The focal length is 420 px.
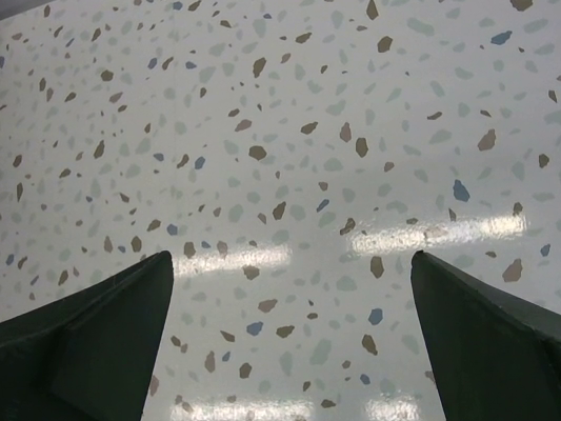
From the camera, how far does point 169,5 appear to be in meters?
0.53

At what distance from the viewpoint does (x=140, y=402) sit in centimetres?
11.9

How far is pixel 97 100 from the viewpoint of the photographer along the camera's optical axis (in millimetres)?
545

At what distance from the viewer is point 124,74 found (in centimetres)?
53.8

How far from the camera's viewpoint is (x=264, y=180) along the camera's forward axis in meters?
0.44

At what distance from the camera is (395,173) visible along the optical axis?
1.301ft

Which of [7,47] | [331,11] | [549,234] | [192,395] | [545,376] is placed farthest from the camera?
[7,47]

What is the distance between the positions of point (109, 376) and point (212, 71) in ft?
1.46

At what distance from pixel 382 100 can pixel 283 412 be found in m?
0.32

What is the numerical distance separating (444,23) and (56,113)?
0.50m

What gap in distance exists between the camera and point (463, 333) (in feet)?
0.33

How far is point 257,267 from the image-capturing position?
42.7cm

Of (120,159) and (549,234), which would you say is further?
(120,159)

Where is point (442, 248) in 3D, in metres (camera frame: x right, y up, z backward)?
(0.147, -0.035, -0.369)

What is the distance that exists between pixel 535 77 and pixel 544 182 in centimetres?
10.0

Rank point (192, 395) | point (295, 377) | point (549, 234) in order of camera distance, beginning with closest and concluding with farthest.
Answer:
point (549, 234) → point (295, 377) → point (192, 395)

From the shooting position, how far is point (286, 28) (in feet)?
1.53

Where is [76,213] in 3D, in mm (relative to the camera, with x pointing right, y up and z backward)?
(-254, -3, -522)

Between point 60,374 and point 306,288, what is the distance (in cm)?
33.6

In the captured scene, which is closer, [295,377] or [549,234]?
[549,234]

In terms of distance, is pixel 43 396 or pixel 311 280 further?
pixel 311 280

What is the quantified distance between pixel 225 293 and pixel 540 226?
30.2 centimetres

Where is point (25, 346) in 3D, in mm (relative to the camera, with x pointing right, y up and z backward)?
(-42, -23, -70)
